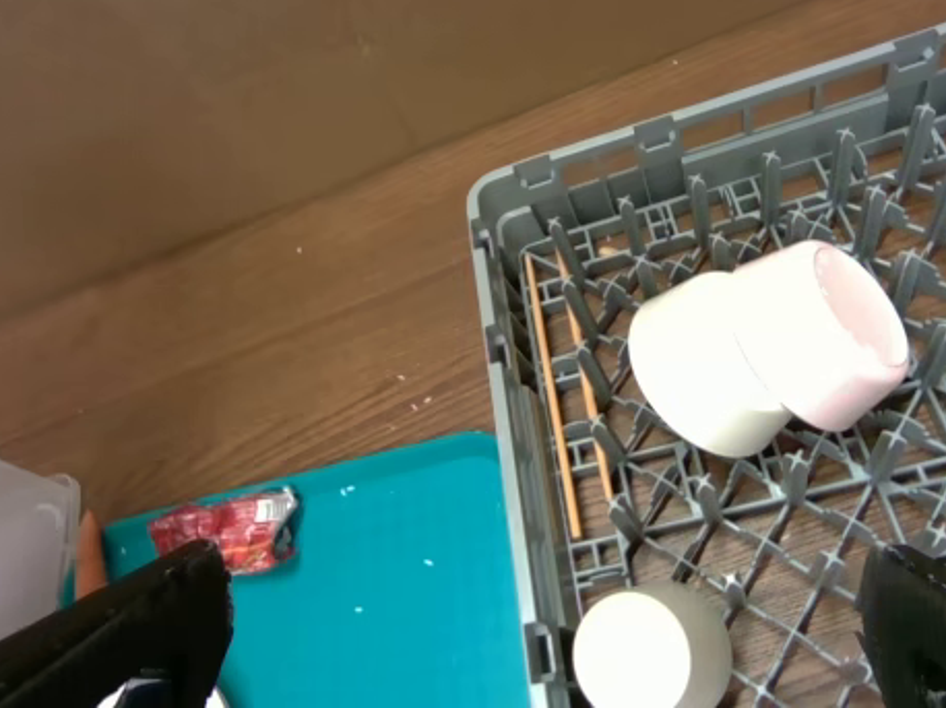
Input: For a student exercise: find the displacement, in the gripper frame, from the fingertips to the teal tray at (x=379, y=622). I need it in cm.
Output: 12.2 centimetres to the left / 31.9 centimetres down / 28.0 centimetres forward
